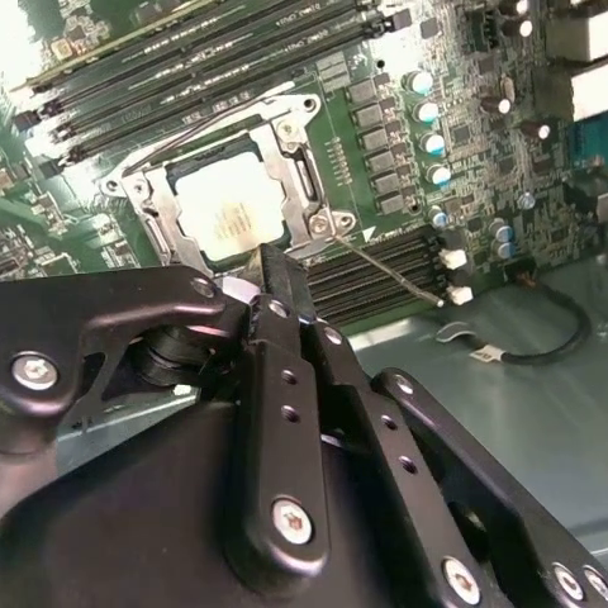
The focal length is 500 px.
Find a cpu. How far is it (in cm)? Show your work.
Pixel: (231, 213)
Edge pixels: (180, 225), (280, 188)
Size in pixels = sqrt((280 - 180)^2 + (225 - 188)^2) = 107 px
Actual size ≈ 4.9 cm
Distance from the camera = focal length * actual size / size in pixels = 500 * 4.9 / 107 = 22.9 cm
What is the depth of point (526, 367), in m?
0.212
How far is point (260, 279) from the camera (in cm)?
14.9
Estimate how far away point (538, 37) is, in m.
0.202
